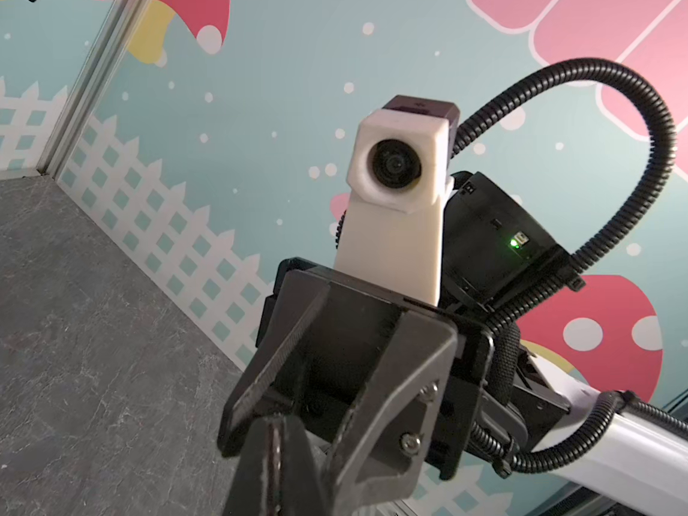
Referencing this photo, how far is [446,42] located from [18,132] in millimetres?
701

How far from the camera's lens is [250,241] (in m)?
0.69

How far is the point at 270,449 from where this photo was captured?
0.273ft

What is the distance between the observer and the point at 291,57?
0.60 meters

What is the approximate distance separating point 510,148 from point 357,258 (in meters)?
0.48

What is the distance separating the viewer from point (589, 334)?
653 mm

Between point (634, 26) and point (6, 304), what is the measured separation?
84.7 centimetres

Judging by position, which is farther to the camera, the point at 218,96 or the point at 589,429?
the point at 218,96

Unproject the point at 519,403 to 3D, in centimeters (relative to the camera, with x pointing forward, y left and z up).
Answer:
(30.6, -11.2, -8.9)

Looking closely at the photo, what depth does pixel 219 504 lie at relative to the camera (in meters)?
0.51

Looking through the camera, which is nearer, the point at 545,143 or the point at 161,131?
the point at 545,143

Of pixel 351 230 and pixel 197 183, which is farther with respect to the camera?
pixel 197 183

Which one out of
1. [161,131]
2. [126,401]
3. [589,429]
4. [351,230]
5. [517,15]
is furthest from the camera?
[161,131]

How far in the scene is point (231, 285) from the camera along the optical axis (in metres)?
0.71

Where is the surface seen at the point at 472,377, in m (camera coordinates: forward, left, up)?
(0.183, -0.050, -0.044)

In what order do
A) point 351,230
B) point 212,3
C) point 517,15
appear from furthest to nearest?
point 212,3 → point 517,15 → point 351,230

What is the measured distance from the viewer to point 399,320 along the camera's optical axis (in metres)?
0.17

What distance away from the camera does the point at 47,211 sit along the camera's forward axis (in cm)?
59.9

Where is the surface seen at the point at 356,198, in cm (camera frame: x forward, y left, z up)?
(17.6, -0.4, 2.5)

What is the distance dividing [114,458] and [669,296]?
725mm

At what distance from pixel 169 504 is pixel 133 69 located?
626mm

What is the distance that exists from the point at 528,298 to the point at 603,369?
50.8 cm

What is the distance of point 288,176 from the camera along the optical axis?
0.65m
